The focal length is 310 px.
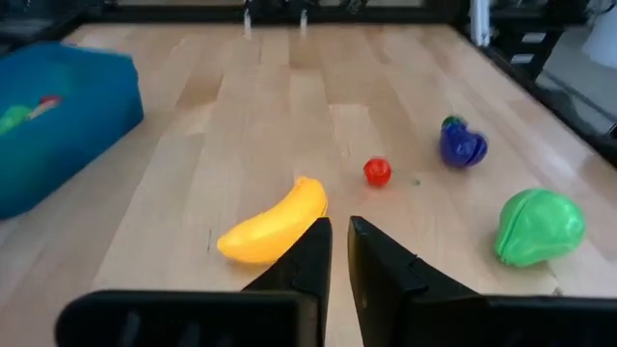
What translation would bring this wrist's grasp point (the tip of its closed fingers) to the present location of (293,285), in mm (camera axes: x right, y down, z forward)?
(-14, 2, -49)

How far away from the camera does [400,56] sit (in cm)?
51.0

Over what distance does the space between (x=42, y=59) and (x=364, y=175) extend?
0.38 metres

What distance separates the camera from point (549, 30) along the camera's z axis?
642 millimetres

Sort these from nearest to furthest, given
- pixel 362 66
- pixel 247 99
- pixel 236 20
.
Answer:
pixel 247 99
pixel 362 66
pixel 236 20

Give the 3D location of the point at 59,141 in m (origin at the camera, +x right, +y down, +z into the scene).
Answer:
(-0.215, -0.030, 0.263)

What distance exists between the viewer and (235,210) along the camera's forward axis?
0.26 m

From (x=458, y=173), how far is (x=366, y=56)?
0.28 m

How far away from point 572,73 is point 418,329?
10.731ft

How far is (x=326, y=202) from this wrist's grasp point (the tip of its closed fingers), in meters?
0.14

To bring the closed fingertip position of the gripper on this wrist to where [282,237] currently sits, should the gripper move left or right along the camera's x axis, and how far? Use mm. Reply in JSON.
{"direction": "left", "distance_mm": 30}

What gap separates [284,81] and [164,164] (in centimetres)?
20.8

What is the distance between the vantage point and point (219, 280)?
21.6cm

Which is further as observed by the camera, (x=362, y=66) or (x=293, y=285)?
(x=362, y=66)

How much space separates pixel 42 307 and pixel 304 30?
557 mm

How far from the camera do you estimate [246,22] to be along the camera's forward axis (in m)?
0.59

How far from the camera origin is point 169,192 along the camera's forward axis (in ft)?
0.90

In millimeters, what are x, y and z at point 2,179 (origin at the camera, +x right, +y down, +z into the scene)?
(-230, 2, 230)

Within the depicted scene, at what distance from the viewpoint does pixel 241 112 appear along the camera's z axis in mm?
375

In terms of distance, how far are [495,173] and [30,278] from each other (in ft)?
1.29

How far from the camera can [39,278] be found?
0.699ft

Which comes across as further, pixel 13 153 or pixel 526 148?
pixel 526 148

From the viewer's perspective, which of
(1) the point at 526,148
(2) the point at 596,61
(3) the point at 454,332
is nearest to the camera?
(3) the point at 454,332

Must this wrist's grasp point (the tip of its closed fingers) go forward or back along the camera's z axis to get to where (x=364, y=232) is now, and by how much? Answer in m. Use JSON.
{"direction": "back", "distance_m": 0.020}

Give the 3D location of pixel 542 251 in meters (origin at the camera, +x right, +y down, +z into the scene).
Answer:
(0.159, 0.051, 0.213)

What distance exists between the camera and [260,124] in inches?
14.06

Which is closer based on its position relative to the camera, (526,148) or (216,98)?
(526,148)
